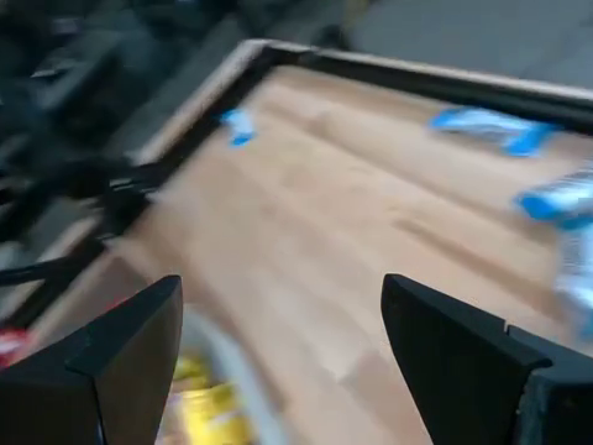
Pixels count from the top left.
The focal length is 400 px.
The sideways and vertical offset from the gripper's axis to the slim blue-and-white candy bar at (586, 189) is 226 millimeters to the right and 21 millimeters down.
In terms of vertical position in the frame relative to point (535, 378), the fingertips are further up.
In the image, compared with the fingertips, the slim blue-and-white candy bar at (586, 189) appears higher.
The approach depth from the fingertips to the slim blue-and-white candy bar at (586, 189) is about 174 millimeters.
